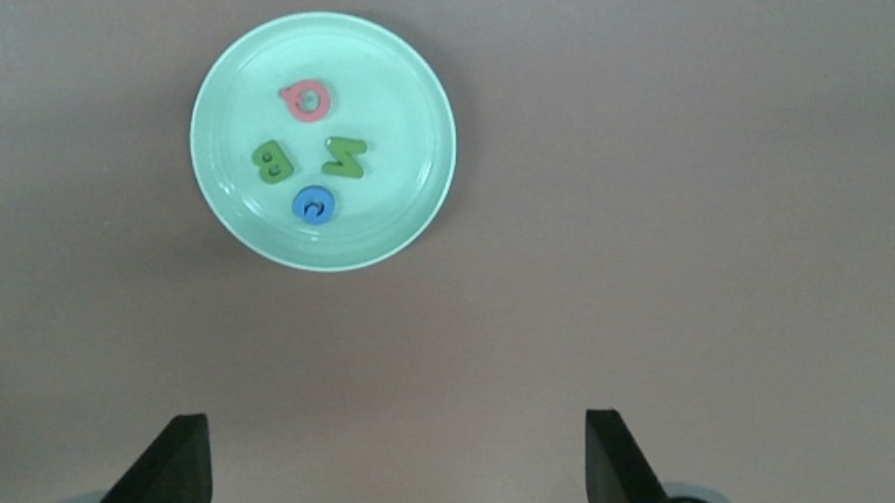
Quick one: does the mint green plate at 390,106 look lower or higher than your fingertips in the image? higher
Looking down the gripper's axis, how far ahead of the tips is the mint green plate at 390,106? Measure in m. 0.342 m
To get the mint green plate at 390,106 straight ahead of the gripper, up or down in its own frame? up
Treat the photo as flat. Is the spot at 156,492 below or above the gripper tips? below
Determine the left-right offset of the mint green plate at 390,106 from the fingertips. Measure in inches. left 0.9 in
